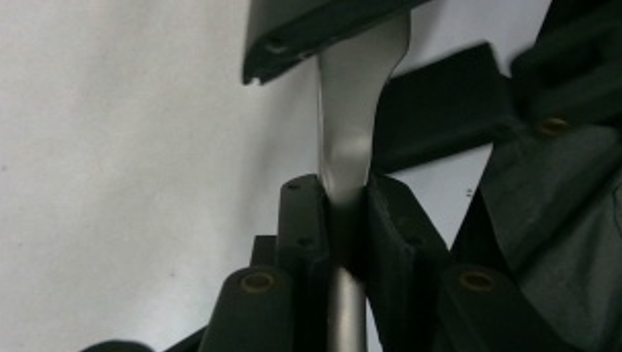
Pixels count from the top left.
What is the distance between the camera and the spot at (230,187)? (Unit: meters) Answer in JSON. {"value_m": 0.141}
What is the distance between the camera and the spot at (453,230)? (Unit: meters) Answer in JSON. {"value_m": 0.163}
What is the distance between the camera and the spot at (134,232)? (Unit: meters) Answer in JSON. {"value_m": 0.134}
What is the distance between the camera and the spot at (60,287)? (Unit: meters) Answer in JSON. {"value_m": 0.130}
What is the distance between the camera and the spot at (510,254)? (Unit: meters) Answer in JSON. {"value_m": 0.240}
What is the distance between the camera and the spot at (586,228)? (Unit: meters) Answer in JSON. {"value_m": 0.229}
